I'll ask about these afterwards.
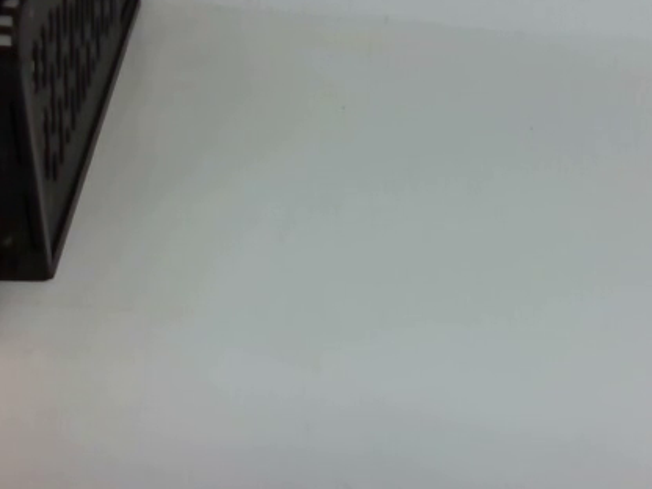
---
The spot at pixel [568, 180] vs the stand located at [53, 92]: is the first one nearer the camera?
No
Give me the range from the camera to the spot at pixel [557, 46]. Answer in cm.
55.3
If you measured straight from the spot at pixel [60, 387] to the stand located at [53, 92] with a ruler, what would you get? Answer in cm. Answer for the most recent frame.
10.9
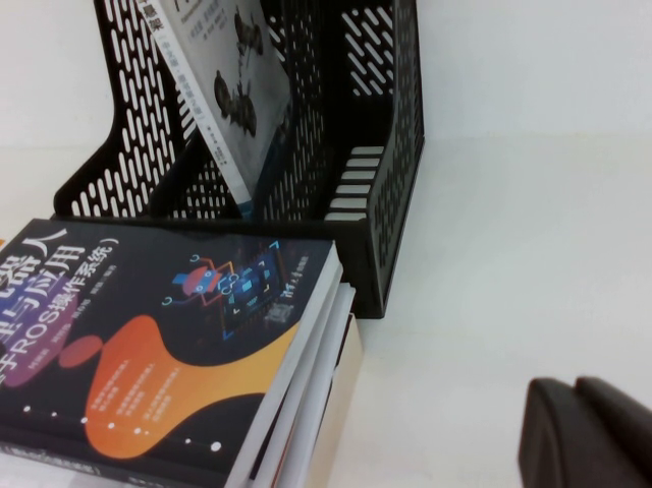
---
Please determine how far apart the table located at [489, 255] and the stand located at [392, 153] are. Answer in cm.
11.2
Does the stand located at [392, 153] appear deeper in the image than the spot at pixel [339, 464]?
Yes
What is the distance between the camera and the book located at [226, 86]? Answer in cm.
48.0
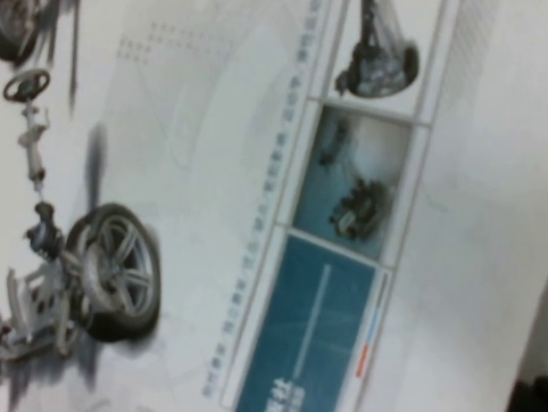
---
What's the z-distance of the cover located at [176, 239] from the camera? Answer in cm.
14.1
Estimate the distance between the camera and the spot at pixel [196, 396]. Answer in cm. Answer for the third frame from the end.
32.6
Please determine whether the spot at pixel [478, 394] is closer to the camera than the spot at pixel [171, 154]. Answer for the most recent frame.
Yes
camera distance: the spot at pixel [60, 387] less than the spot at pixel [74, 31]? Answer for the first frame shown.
Yes
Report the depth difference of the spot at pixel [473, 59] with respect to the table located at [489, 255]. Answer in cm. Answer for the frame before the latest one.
8.0
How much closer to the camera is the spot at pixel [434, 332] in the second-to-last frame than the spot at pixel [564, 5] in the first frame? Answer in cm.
11.9
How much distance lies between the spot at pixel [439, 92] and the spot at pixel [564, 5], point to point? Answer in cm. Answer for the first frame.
11.3
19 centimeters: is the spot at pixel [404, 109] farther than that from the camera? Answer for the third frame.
No
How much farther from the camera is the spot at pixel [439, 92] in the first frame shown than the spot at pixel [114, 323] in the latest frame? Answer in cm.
35.9
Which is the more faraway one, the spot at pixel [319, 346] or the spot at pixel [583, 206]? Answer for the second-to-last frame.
spot at pixel [583, 206]
